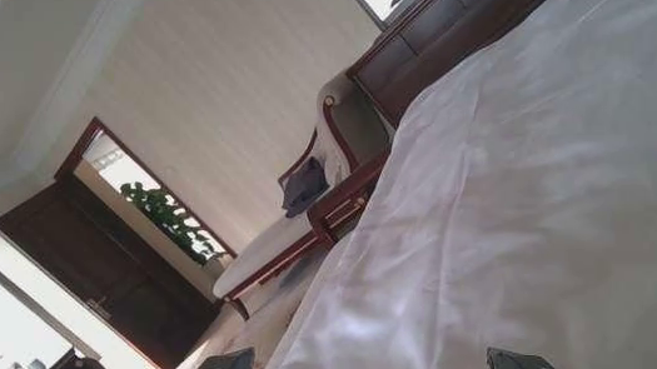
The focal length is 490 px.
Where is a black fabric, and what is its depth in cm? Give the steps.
Position in the image: (305, 185)
Edge pixels: (283, 208), (322, 168)
Span in the image = sqrt((322 - 283)**2 + (208 - 168)**2) = 56 px
Actual span ~ 41.1 cm
Distance from the camera = focal length * actual span / span in the image = 490 * 41.1 / 56 = 359.6 cm
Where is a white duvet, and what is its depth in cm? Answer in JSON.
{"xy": [561, 210], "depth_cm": 41.2}
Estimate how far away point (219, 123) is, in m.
3.899
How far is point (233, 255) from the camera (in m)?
4.581
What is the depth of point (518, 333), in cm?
33.4
